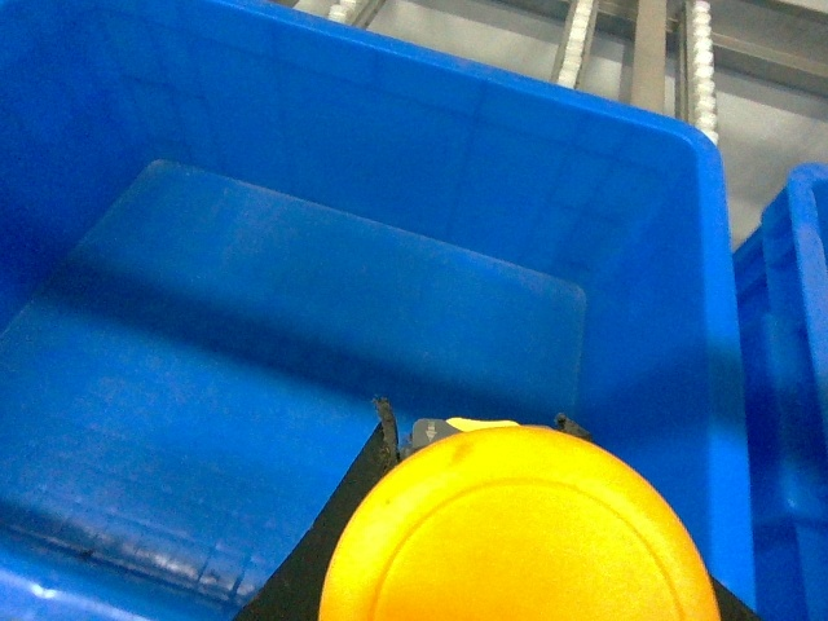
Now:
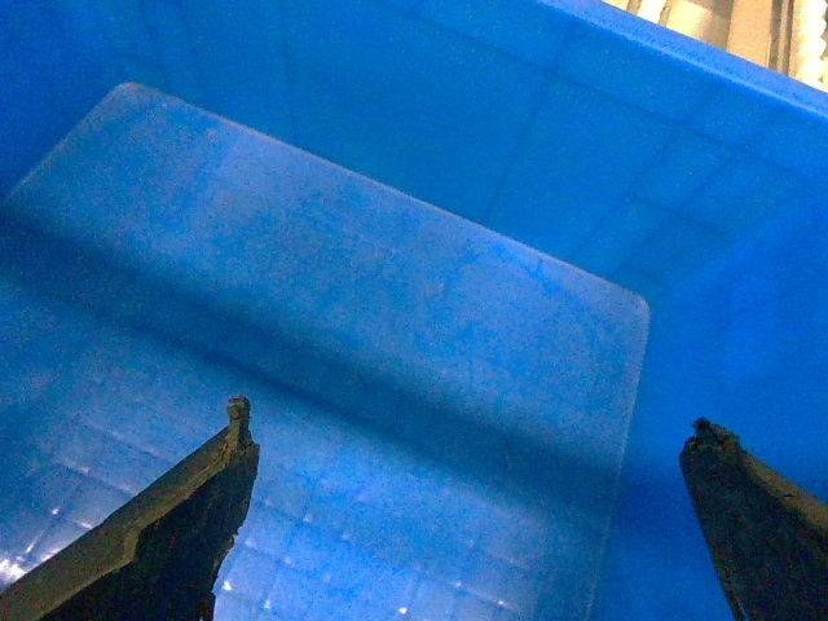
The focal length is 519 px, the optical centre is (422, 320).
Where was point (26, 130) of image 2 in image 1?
[89, 199]
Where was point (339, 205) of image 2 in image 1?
[331, 236]
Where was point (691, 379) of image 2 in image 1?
[612, 332]
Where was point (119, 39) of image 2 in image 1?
[154, 128]
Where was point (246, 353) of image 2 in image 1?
[269, 352]
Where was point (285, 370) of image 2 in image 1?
[300, 362]
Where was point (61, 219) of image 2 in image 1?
[116, 264]
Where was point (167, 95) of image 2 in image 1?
[190, 166]
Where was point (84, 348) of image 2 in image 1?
[143, 357]
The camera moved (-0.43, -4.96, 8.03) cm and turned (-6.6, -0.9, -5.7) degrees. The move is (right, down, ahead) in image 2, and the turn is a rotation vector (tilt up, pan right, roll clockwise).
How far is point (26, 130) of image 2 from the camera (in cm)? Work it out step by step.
Same point in image 1: (89, 199)
Lens distortion: small
Corrected for the turn = (89, 199) rotated by (6.6, 0.9, 5.7) degrees = (105, 102)
Shift in x = 105 - 26 = 79 px
Pixels from centre = 105 - 422 = -317 px
Depth = (focal length × move right - pixels from centre × move ahead) / shift = (519 × (-0.43) - (-317) × 8.03) / 79 = (-223.17 - (-2545.51)) / 79 = 2322.34 / 79 = 29.4 cm
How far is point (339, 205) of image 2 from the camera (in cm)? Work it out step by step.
Same point in image 1: (331, 236)
Lens distortion: small
Corrected for the turn = (331, 236) rotated by (6.6, 0.9, 5.7) degrees = (349, 165)
Shift in y = 165 - 205 = -40 px
Pixels from centre = 165 - 320 = -155 px
Depth = (focal length × move down - pixels from centre × move ahead) / shift = (519 × (-4.96) - (-155) × 8.03) / (-40) = (-2574.24 - (-1244.65)) / (-40) = -1329.59 / (-40) = 33.2 cm
